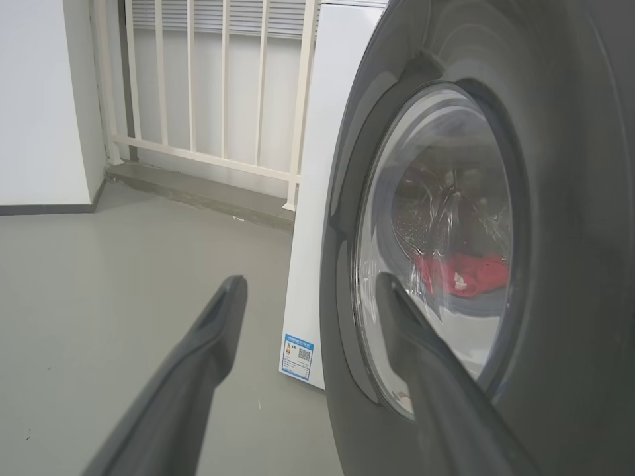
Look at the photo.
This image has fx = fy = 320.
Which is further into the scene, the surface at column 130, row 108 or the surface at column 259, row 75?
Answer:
The surface at column 130, row 108 is further away.
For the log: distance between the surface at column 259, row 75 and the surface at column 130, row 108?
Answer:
About 770 mm apart.
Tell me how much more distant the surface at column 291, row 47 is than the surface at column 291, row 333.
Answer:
That's about 670 mm.
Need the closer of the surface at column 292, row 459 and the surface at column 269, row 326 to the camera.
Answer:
The surface at column 292, row 459, I think.
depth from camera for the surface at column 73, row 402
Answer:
608 mm or so.
